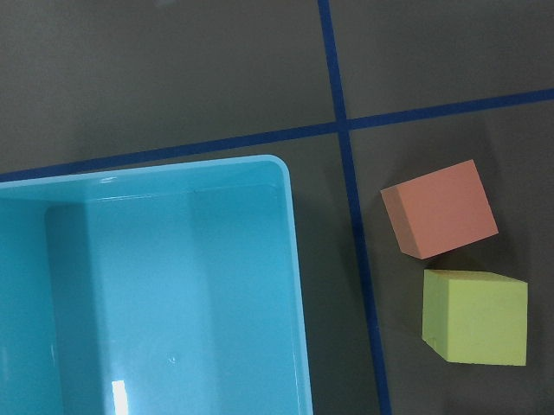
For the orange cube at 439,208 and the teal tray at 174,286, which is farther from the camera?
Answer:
The teal tray.
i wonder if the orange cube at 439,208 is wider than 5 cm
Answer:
Yes.
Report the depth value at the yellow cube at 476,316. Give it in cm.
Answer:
31.2 cm.
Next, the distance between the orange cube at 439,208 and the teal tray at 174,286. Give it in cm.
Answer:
24.2 cm.
